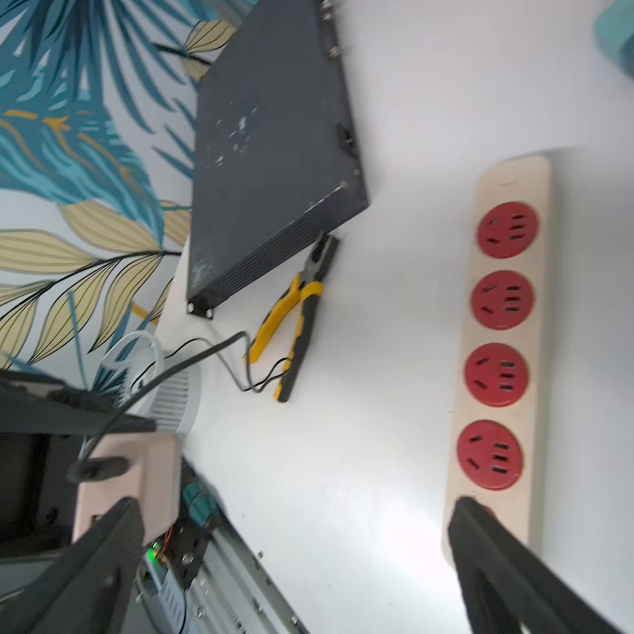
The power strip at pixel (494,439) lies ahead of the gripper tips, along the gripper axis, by four inches.
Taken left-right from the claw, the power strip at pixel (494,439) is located five inches to the right.
